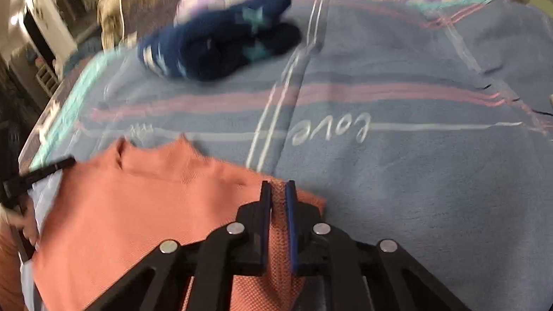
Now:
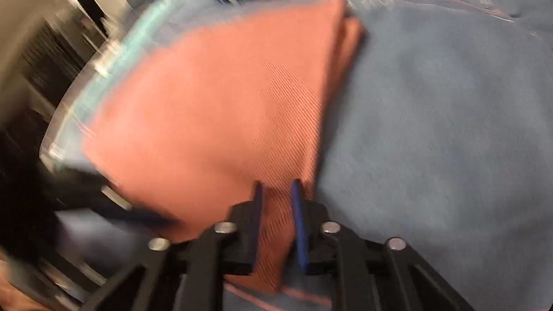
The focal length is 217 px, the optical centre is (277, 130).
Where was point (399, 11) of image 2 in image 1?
[382, 147]
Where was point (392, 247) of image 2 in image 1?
on the gripper
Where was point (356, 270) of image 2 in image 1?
on the gripper
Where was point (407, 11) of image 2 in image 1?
[393, 146]
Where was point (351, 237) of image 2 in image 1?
on the gripper
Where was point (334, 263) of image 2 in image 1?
on the gripper
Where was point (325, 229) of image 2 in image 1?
on the gripper
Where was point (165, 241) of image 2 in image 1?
on the gripper
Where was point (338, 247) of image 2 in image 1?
on the gripper
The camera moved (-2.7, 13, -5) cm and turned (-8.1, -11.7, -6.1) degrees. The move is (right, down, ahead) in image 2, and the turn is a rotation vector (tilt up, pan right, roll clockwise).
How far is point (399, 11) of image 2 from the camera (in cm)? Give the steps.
Same point in image 1: (382, 147)
Lens distortion: too large to triangulate
Estimated depth: about 17.8 cm
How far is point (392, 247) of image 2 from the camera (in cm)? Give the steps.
Same point in image 1: it moves with the camera, so can't triangulate
Estimated depth: about 6.2 cm
